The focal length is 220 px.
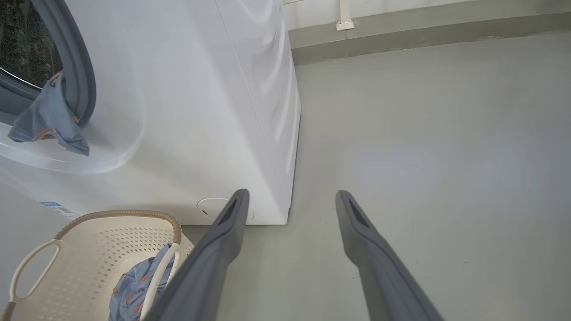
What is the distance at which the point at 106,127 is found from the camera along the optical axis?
0.286 meters

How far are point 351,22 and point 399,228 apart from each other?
30.37 inches

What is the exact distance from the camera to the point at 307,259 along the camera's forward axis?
0.383 m

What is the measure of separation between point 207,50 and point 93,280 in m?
0.524

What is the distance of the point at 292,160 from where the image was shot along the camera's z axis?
0.495 m

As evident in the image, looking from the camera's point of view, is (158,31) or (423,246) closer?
(158,31)

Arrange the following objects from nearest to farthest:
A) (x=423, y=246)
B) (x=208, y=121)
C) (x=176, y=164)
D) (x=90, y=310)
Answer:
(x=208, y=121), (x=176, y=164), (x=423, y=246), (x=90, y=310)

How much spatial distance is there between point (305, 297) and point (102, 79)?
0.404 m

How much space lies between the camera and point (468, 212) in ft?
1.207

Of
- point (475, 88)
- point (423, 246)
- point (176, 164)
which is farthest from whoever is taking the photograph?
point (475, 88)

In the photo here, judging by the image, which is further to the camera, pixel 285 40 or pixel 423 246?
pixel 285 40

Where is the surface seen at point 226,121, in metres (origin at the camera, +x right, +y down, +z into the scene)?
(-0.063, -0.040, 0.233)

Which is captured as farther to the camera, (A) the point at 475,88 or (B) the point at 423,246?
(A) the point at 475,88

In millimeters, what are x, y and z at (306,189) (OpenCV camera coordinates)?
(45, 68, 478)

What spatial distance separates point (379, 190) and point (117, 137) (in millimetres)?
455

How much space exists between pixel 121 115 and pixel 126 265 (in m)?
0.378

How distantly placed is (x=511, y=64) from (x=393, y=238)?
25.45 inches

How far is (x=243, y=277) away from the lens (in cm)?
39.0

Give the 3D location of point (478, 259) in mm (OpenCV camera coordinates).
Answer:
(295, 155, 321)

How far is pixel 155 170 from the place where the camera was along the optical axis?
318 millimetres

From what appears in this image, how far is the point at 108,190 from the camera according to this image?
1.248 ft

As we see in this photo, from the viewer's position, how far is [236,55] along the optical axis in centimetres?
23.5

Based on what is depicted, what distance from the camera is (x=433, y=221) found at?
37.3 centimetres
